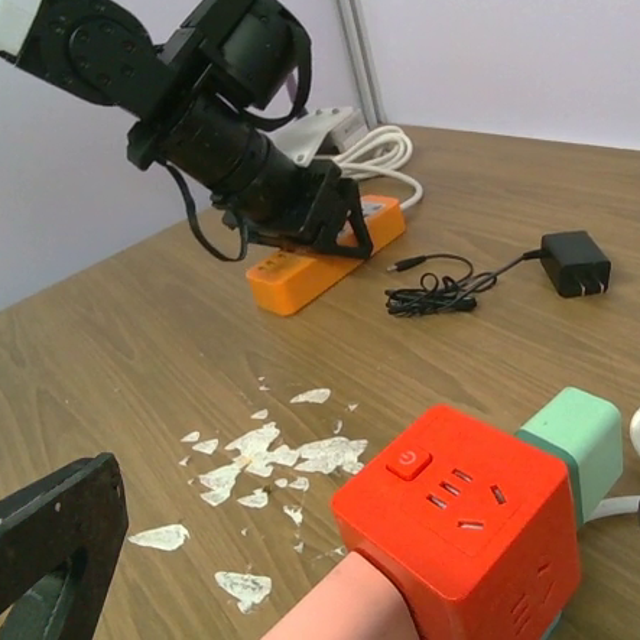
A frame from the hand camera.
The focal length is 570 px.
In OpenGL-style texture coordinates with v = 0 at the bottom of the image, which has the greater v, the adapter at pixel 574,260 or the green block at pixel 577,426? the adapter
Suppose a half-photo thumbnail must exclude the adapter at pixel 574,260. Which half, right or left, should it show? left
